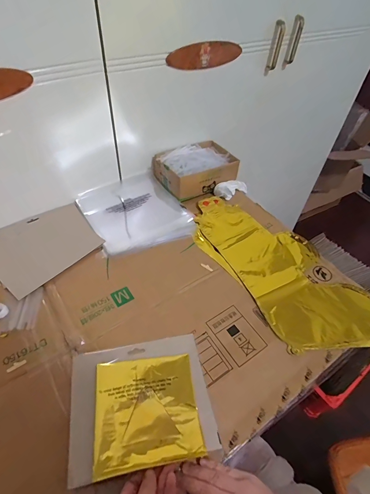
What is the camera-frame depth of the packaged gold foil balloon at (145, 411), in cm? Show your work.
Edges: (68, 444), (213, 412)
True span parallel to the image plane ≈ 21.4 cm
Span in the image = √((213 − 68)² + (444 − 412)²) = 148 px
Focal length ≈ 290 px
Distance from the camera = focal length × true span / span in the image = 290 × 21.4 / 148 = 41.9 cm
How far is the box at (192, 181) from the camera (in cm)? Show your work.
Edges: (157, 181), (238, 159)
True span parallel to the image plane ≈ 21.3 cm
Span in the image = √((238 − 157)² + (181 − 159)²) = 84 px
Distance from the camera = focal length × true span / span in the image = 290 × 21.3 / 84 = 73.5 cm
